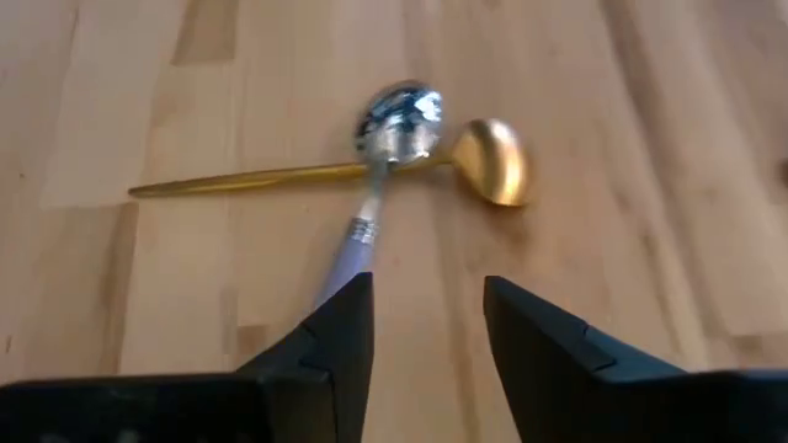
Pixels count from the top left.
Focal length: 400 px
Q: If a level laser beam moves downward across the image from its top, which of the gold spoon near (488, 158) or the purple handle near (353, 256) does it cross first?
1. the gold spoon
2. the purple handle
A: 1. the gold spoon
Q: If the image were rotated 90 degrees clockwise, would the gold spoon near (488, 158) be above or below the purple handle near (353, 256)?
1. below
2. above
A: 1. below
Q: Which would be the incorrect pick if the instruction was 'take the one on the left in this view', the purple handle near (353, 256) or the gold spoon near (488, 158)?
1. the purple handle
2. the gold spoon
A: 2. the gold spoon
